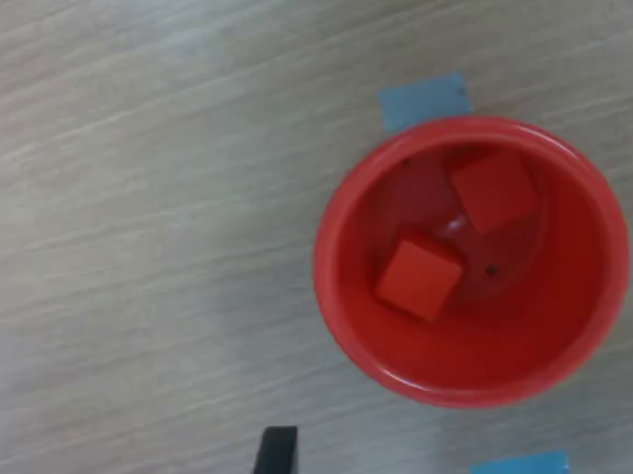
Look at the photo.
<question>Tell me the width of the red cube located at (422, 273) in the real world.</question>
<answer>0.026 m</answer>
<question>Please work out how wide the red cup located at (534, 303) is.</question>
<answer>0.094 m</answer>
